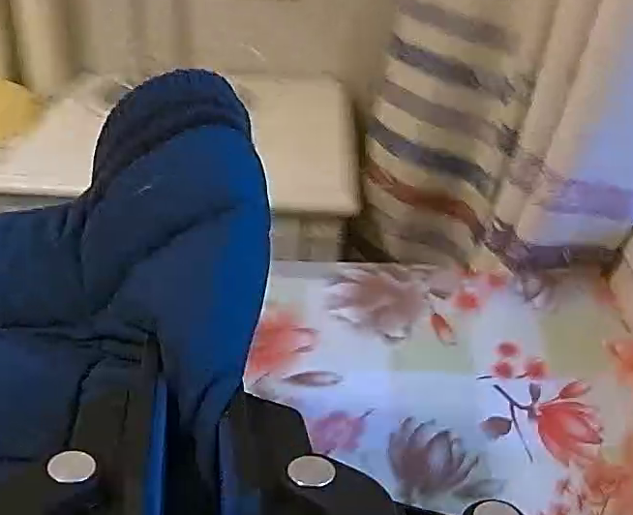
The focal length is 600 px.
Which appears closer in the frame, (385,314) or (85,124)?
(385,314)

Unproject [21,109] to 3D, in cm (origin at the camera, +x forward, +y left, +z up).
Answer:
(94.6, 51.9, 26.2)

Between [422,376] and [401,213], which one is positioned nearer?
[422,376]

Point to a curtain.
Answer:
(551, 2)

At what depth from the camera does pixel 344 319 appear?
410mm

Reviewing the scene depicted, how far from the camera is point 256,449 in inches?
3.28

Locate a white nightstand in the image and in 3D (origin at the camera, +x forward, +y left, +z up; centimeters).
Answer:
(280, 147), at (88.2, 5.3, 16.3)

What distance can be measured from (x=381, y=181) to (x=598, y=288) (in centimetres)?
45.0

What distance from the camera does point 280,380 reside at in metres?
0.364

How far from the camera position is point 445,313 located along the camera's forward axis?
0.422 meters

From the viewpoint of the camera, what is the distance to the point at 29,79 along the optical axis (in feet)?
3.374

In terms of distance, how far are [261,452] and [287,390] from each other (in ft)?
0.924

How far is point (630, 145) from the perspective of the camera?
0.353 m

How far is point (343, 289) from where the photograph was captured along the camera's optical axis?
17.00 inches

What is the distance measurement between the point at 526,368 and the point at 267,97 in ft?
2.478

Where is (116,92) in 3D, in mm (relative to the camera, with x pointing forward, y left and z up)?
(1002, 354, 297)

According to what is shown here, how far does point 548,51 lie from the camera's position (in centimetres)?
38.9

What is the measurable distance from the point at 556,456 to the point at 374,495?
1.009 ft

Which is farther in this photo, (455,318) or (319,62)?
(319,62)
